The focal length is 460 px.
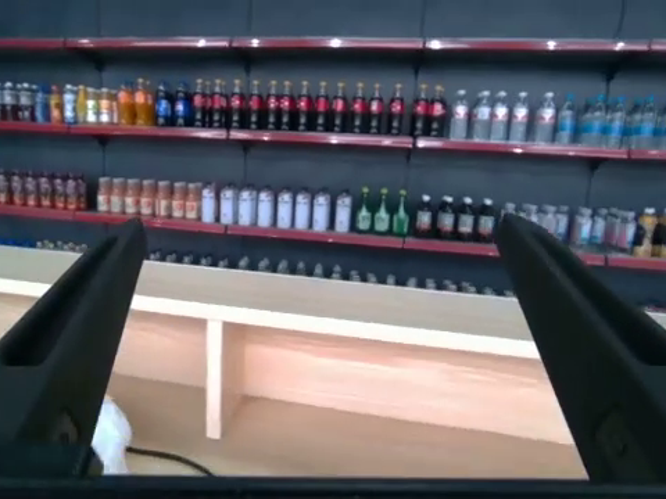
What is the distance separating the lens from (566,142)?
6.099ft

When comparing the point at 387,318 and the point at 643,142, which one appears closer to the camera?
the point at 387,318

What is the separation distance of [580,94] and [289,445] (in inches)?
77.58

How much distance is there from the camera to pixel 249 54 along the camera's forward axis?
1.923 metres

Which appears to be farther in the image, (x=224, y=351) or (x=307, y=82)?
(x=307, y=82)

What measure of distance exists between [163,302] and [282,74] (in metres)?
1.736

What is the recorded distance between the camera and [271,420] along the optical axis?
20.78 inches

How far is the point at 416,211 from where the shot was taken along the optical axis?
6.680ft

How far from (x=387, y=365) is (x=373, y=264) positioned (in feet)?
5.222

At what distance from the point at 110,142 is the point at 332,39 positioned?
1183 mm

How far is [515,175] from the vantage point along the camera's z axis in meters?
2.013

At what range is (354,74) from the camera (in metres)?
1.963

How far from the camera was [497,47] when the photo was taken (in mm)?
1741

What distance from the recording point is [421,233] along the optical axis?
1.987m

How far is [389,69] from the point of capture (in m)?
1.945

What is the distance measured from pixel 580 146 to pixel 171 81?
177.2 cm

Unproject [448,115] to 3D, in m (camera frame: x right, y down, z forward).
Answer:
(0.475, -0.555, 1.922)

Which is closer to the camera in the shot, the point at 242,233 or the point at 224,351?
the point at 224,351

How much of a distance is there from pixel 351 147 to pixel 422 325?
168.5 centimetres

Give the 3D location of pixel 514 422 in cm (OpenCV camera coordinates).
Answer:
(20.7, 20.0, 54.1)

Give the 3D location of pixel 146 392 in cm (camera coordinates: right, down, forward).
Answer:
(-24.4, 18.8, 57.0)
